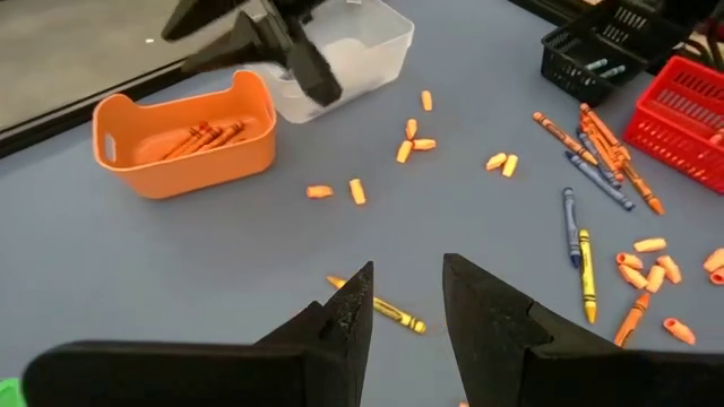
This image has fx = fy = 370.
Is the yellow crayon at 385,308 nearer the camera than the orange tray at 181,129, or is it the reverse?
Options: the yellow crayon | the orange tray
the yellow crayon

Distance from the orange tray at 181,129 to the yellow crayon at 385,308?
Options: 5.5in | 11.4in | 2.6in
11.4in

Let me know the depth of the surface at 388,182.
Options: 7.1in | 15.1in | 31.8in | 3.4in
15.1in

Which is more close to camera, the surface at 167,302 or the surface at 333,148?
Options: the surface at 167,302 | the surface at 333,148
the surface at 167,302

Estimate how far the surface at 648,19 lies from the surface at 162,112 in the physical scene.
Options: 24.5in | 39.6in
24.5in

Does the surface at 473,360 or the surface at 648,19 sit farther from the camera?
Options: the surface at 648,19 | the surface at 473,360
the surface at 648,19

Tell me how far into the scene the surface at 382,318 sits, measured from the camera.
Options: 4.8in | 7.6in | 12.0in
12.0in

